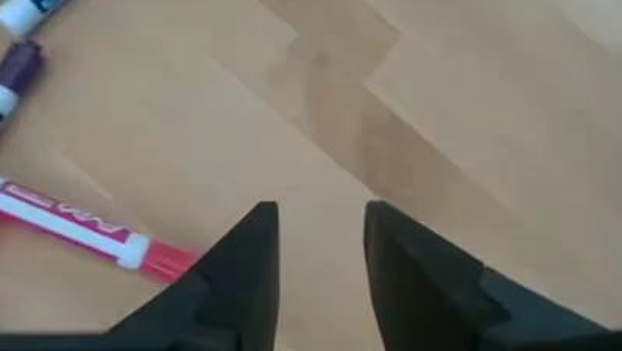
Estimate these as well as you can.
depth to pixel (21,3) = 244 mm
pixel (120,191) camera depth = 255 mm
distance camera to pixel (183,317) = 61 mm
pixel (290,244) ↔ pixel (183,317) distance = 212 mm
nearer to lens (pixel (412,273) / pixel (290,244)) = pixel (412,273)
